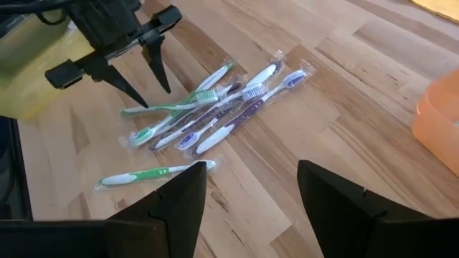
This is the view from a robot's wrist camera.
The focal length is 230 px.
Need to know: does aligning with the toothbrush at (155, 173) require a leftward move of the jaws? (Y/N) Y
